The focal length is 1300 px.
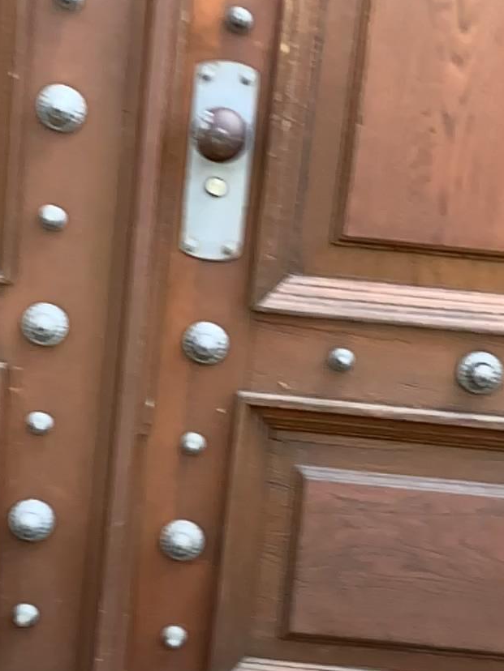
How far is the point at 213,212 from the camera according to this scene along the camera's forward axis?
1.85 m

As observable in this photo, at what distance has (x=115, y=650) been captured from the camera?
1.93 metres

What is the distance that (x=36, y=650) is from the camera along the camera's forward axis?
6.39 ft

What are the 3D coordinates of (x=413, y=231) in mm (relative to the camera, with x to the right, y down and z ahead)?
(232, -150, 1868)

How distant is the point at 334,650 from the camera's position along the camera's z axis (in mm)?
1959

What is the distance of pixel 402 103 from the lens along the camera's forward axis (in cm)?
184

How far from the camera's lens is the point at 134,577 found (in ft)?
6.27

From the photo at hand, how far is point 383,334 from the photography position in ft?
6.18

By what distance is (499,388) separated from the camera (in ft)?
6.19

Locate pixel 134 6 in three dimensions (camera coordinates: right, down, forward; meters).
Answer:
(-0.16, -0.46, 1.81)

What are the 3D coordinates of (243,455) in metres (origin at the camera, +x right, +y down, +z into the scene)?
(-0.01, 0.18, 1.91)

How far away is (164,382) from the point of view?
1868mm
